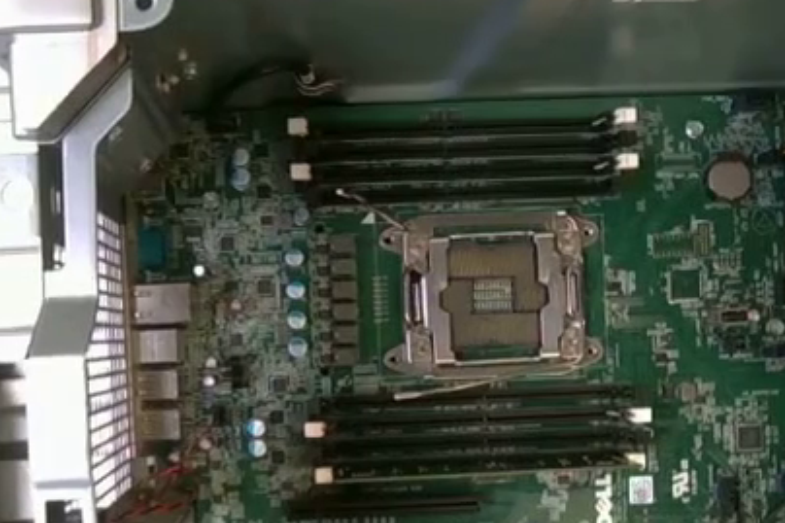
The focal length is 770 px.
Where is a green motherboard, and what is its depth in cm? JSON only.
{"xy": [614, 469], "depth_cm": 35.8}
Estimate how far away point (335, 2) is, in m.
0.231
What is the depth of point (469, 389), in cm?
35.5
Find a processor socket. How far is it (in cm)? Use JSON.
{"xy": [492, 280], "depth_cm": 35.3}
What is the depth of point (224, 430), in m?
0.356
